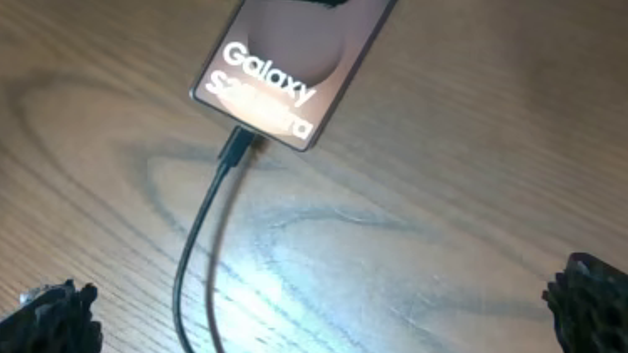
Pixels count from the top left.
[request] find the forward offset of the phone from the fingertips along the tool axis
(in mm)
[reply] 235
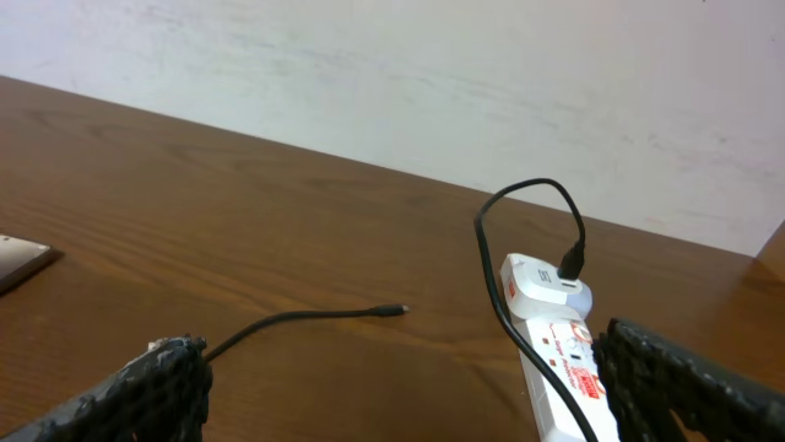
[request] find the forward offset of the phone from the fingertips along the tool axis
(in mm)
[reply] 195
